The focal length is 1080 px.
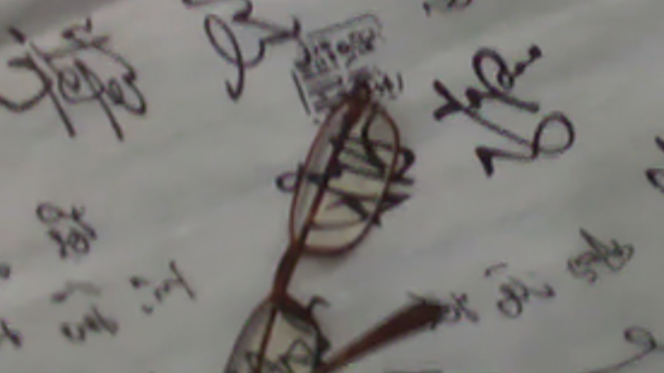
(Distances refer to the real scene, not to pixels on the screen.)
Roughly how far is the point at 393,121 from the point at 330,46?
3.1cm

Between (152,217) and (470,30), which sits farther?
(152,217)

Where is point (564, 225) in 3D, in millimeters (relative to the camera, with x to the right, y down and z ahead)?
(74, 13, 345)

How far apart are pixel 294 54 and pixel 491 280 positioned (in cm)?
9.6

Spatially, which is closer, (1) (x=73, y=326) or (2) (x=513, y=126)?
(2) (x=513, y=126)

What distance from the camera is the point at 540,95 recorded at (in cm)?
33.5

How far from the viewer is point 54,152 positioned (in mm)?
349

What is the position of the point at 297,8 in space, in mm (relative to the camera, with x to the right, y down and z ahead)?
(-11, -55, 333)

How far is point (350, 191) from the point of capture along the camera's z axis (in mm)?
347

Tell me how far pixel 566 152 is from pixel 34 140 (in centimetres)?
16.6

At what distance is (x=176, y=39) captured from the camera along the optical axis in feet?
1.111

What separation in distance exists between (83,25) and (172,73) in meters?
0.030

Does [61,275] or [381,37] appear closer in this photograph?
[381,37]

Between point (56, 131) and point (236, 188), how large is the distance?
5.8cm

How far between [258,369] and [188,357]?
0.074 ft

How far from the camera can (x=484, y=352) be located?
1.171 ft

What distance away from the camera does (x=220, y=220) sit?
0.352m

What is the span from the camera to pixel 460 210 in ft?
1.136

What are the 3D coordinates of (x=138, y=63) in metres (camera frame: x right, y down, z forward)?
(-0.060, -0.038, 0.341)

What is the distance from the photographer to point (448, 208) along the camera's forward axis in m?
0.346

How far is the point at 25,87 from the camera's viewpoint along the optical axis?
1.131 feet
